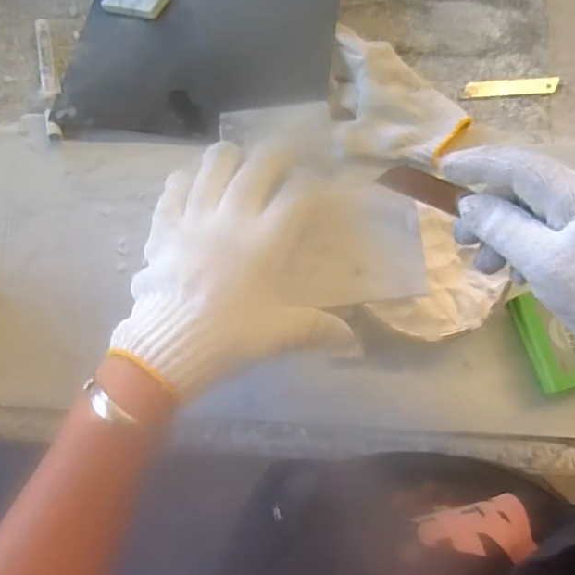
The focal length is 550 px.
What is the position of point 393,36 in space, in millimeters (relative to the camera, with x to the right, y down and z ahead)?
(114, -266, 599)

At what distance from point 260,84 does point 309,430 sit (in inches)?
13.31

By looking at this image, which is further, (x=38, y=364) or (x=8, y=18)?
(x=8, y=18)

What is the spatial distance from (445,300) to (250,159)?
0.763ft

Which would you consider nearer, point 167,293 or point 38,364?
point 167,293

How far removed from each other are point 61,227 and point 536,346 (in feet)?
1.578

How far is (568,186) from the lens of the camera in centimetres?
30.2

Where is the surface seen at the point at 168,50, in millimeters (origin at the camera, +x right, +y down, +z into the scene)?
(-120, -239, 573)

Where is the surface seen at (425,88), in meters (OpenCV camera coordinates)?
(0.142, -0.203, 0.573)

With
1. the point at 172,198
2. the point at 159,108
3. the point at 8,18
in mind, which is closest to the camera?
the point at 172,198

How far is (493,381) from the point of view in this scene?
523 millimetres

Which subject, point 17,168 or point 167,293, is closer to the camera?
point 167,293

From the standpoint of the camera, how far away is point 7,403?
54.9cm

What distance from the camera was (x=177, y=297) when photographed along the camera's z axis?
0.987ft

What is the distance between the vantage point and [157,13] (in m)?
0.580

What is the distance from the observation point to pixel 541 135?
574 mm

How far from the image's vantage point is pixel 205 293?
30.2cm

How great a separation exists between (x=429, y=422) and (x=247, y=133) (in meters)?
0.318

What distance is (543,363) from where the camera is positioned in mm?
510

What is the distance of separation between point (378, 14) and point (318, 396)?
0.411m

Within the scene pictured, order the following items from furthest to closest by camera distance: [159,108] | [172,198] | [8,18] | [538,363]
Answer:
[8,18] → [159,108] → [538,363] → [172,198]

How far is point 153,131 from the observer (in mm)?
570

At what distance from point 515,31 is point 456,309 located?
322 mm
